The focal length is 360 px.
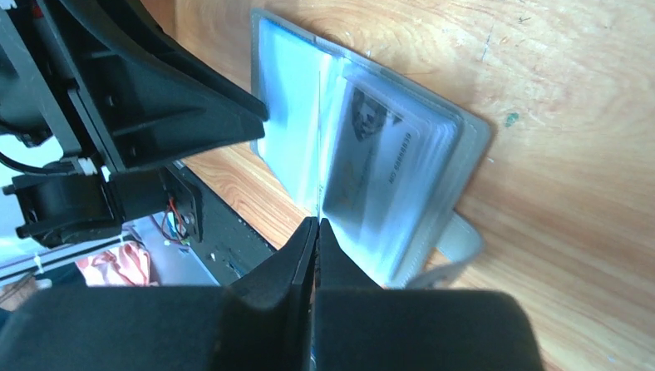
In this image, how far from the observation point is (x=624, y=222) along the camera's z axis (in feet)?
0.355

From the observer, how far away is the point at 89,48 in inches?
6.65

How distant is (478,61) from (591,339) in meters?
0.107

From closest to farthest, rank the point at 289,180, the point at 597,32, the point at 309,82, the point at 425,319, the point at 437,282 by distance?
1. the point at 425,319
2. the point at 597,32
3. the point at 437,282
4. the point at 309,82
5. the point at 289,180

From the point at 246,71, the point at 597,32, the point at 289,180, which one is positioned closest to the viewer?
the point at 597,32

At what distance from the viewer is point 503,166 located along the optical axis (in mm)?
133

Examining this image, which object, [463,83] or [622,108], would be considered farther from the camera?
[463,83]

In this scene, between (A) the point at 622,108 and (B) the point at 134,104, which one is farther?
(B) the point at 134,104

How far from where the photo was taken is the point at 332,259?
95 mm

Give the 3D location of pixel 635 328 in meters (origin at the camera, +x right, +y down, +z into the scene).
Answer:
(0.099, 0.046, 0.114)

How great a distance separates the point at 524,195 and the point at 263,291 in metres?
0.104

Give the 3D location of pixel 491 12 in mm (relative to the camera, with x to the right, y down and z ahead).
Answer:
(57, -60, 121)

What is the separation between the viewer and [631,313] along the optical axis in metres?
0.114

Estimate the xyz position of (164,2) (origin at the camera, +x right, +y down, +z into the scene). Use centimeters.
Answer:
(-14.7, -16.5, 31.8)

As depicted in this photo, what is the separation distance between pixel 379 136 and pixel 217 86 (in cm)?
11.7

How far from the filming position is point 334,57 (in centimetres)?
16.8

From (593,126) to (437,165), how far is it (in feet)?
0.169

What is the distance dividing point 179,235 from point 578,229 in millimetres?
465

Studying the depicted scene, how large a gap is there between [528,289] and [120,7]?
24.4cm

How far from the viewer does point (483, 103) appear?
13.2 cm

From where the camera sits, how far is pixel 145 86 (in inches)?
7.35

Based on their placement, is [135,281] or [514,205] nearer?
[514,205]

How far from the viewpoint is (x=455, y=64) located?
0.136m
